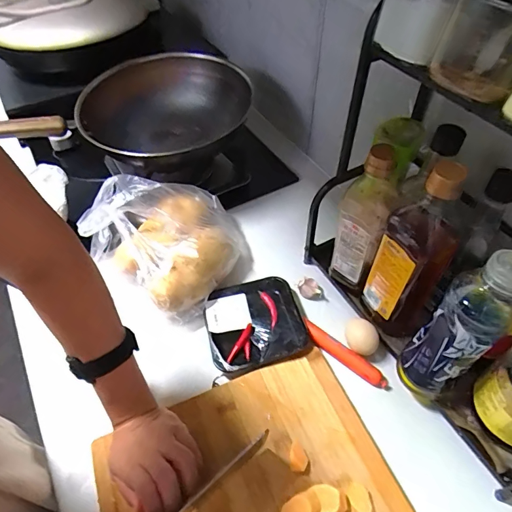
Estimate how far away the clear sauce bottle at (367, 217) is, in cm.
52.4
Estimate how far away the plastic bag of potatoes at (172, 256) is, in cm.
61.8
